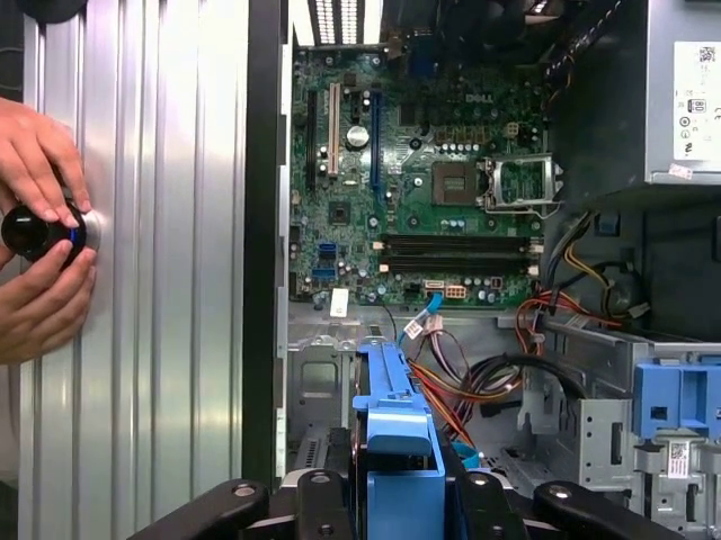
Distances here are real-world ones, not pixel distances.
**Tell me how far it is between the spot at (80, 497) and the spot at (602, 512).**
~51.5 centimetres

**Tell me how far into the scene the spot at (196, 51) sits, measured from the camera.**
~44.4 centimetres

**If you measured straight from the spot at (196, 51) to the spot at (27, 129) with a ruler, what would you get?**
~17.2 centimetres

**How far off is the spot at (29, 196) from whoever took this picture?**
~38.4 centimetres

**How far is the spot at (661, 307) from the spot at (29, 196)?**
~57.8 centimetres

